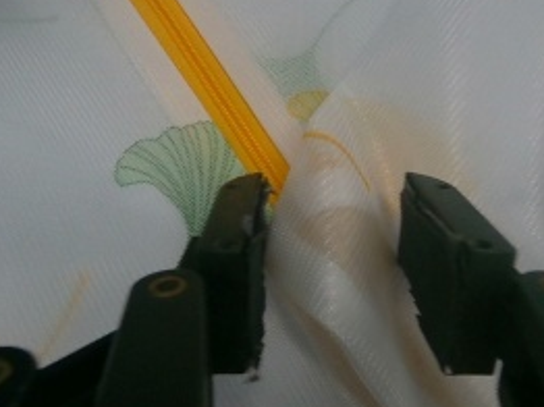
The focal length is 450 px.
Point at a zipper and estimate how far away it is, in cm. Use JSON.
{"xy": [189, 57], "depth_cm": 12.9}
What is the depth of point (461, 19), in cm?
13.2
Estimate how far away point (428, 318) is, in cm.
7.8
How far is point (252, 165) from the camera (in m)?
0.117
